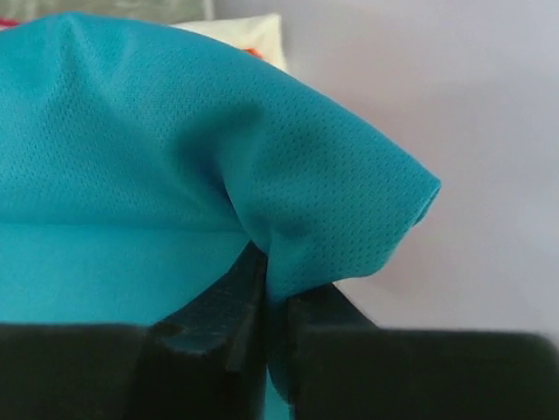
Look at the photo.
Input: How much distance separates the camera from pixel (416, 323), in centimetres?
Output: Approximately 30.2 centimetres.
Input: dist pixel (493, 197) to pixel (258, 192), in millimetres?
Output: Approximately 184 millimetres.
